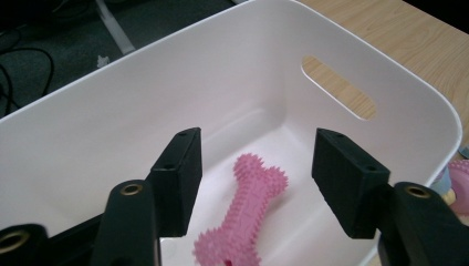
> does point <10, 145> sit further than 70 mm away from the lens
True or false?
true
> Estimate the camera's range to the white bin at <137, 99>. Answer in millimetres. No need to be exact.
198 mm
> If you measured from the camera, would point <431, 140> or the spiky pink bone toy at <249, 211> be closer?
point <431, 140>
